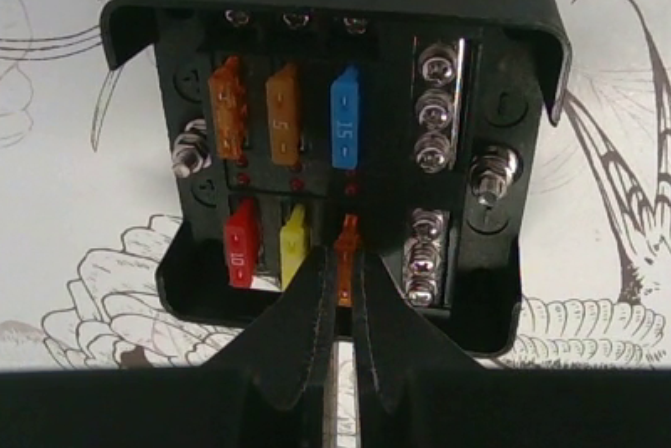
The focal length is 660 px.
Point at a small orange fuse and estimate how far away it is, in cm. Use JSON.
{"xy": [225, 86], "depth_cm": 13.2}
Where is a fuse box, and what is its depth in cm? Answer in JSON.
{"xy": [351, 103], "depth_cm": 12.9}
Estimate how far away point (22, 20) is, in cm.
16.5
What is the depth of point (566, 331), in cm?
19.6
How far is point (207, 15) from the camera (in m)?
0.135
